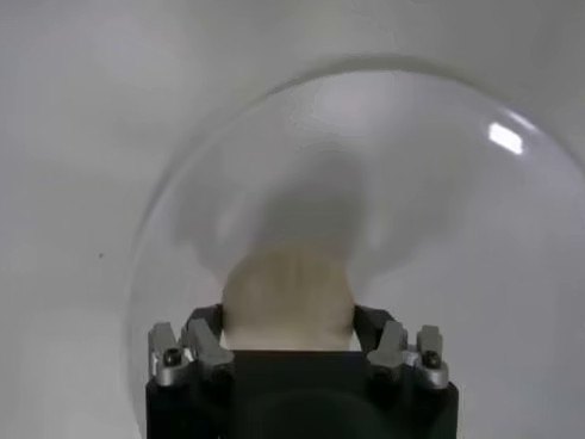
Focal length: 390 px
Is there a plate in this image? Answer in JSON.
Answer: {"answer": true}
